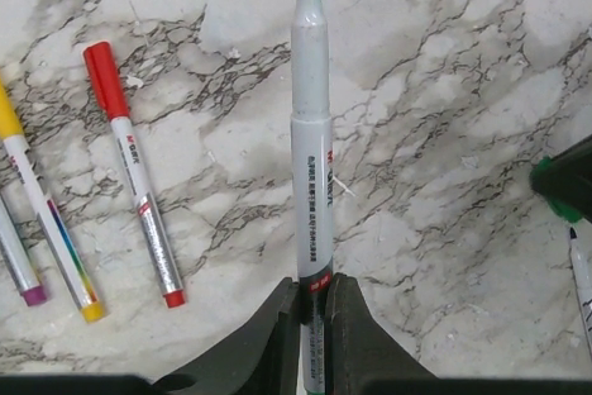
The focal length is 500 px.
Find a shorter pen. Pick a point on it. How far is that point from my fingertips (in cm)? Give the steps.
Where the fingertips would meet: pixel (315, 288), depth ≈ 14.9 cm
Shorter pen: pixel (103, 71), depth ≈ 25.0 cm
Ahead = object depth - fingertip depth = 25.0 - 14.9 = 10.1 cm
Right of the fingertips ≈ -11.3 cm
Down from the fingertips ≈ -9.7 cm
Total distance = √(ahead² + right² + down²) = √(10.1² + (-11.3)² + (-9.7)²) = 18.0 cm
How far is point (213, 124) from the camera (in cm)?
26.8
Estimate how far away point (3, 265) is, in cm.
24.4
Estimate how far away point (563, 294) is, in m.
0.293
